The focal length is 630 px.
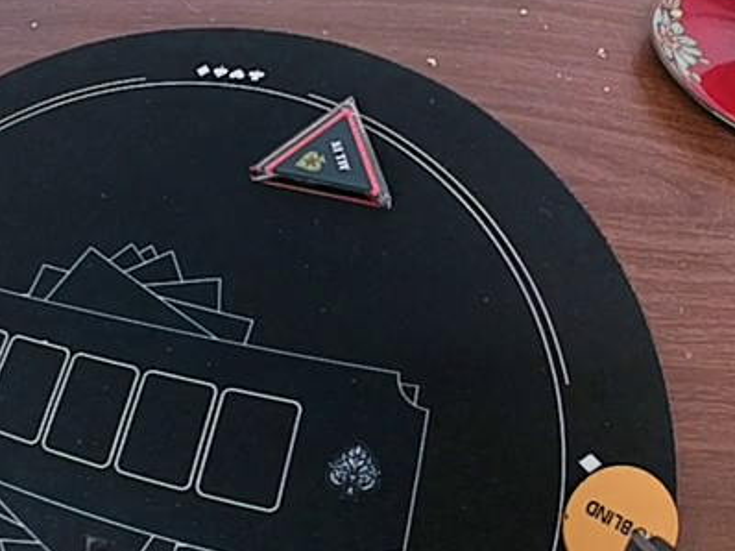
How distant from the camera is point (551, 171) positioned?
1.009 feet

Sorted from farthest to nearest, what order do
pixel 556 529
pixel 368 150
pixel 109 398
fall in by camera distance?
pixel 368 150
pixel 109 398
pixel 556 529

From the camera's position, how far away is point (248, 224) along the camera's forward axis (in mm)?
289

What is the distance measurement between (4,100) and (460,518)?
13.64 inches

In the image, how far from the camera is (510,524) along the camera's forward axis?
0.22m

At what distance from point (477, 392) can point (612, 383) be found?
2.33 inches

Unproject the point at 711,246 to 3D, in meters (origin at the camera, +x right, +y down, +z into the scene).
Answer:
(0.177, -0.013, 0.289)

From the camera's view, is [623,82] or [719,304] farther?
[623,82]

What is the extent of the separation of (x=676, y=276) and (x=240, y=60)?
0.876 feet

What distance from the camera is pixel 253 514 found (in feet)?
0.73

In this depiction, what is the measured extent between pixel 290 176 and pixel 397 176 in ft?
0.17

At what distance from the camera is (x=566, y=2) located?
388 mm

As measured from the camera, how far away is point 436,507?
0.23 meters

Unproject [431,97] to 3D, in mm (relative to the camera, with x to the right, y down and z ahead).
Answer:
(35, -97, 332)

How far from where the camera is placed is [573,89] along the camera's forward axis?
1.123 ft

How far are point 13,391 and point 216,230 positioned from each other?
4.75 inches

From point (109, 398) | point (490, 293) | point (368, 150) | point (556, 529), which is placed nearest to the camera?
point (556, 529)

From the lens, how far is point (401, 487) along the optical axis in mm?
230

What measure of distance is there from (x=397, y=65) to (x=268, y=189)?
0.367 ft

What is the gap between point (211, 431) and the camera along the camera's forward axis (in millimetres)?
240

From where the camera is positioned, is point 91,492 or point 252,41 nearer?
point 91,492

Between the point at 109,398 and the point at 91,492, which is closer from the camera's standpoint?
the point at 91,492

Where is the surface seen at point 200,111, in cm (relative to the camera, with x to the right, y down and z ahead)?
(-9.1, -8.9, 32.6)
